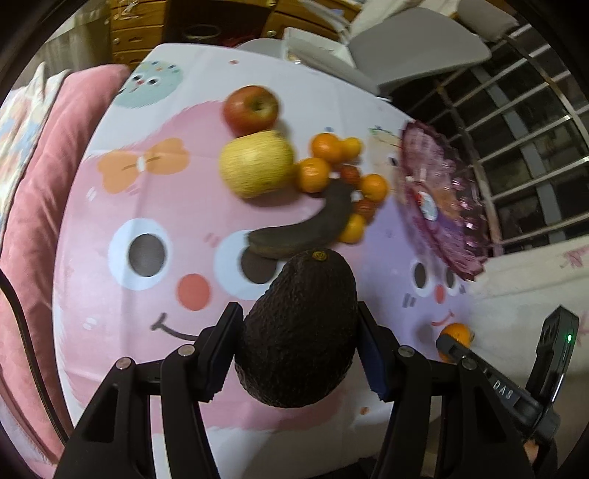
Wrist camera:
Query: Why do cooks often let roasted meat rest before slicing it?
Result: Resting helps the meat keep more of its juices when it is cut.
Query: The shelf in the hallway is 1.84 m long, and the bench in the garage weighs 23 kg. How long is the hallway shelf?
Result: 1.84 m
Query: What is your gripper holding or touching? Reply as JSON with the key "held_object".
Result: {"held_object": "dark avocado"}
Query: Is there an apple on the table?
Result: Yes, there is an apple on the table.
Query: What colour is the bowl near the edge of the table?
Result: Purplish pink
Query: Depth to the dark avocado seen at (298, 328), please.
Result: 3.3 inches
